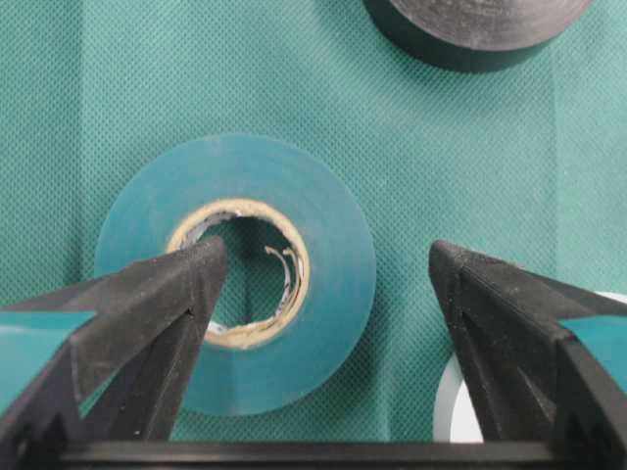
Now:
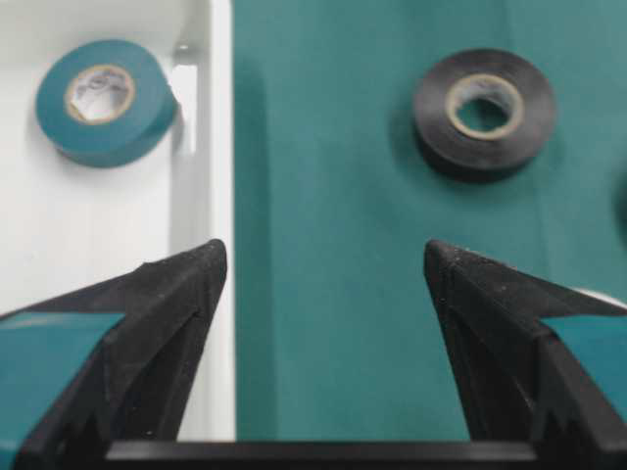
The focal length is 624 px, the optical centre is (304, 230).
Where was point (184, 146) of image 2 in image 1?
out of view
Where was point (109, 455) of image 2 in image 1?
on the gripper
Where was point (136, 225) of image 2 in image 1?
out of view
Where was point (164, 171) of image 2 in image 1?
out of view
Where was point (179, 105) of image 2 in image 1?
out of view
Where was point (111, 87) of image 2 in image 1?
out of view
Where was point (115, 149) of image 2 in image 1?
out of view
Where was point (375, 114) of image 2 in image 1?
out of view
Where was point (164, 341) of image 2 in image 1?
on the gripper
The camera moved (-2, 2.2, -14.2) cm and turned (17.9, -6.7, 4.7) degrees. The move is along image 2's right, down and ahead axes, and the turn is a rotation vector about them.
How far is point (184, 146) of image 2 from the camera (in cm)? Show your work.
Same point in image 1: out of view, so can't triangulate
Depth ~ 34.1 cm
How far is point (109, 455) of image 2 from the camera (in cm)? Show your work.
Same point in image 1: it moves with the camera, so can't triangulate
Depth ~ 9.6 cm
